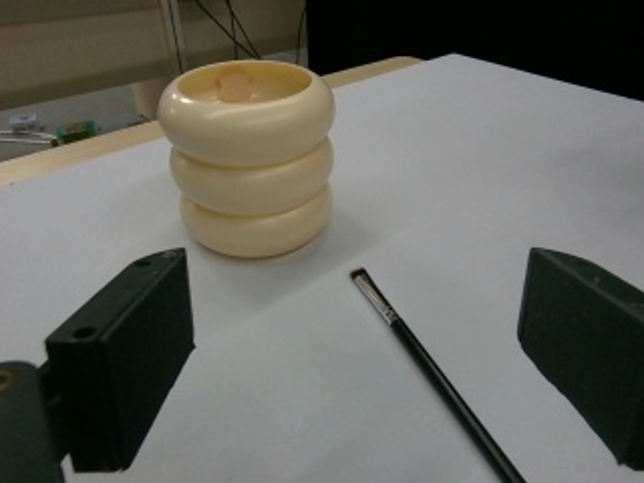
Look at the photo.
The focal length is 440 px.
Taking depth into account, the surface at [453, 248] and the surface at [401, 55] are 119.1 centimeters apart.
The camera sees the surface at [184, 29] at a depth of 157.2 centimeters.
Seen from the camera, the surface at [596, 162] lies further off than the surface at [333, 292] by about 13.9 centimeters.
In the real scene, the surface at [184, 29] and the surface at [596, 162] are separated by 155.9 centimeters, point to point.
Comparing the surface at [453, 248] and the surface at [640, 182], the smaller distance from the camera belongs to the surface at [453, 248].
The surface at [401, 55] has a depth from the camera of 132.5 centimeters.
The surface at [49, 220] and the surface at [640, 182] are 46.9 centimeters apart.
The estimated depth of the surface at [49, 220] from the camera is 31.0 centimeters.
